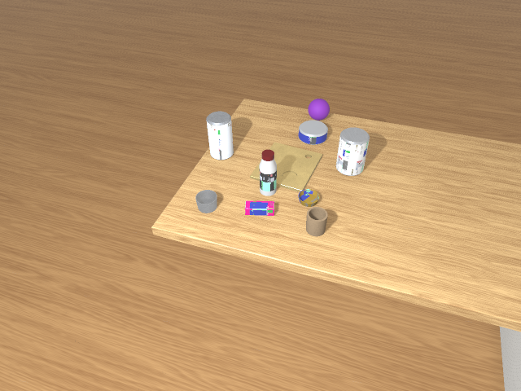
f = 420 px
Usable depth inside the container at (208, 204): 2.8 cm
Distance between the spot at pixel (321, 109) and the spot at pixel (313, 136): 12.1 cm
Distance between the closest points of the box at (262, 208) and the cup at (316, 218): 8.2 cm
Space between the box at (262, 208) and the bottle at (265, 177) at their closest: 4.2 cm
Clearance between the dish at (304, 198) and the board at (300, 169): 0.7 cm
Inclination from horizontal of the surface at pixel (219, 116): 0 degrees
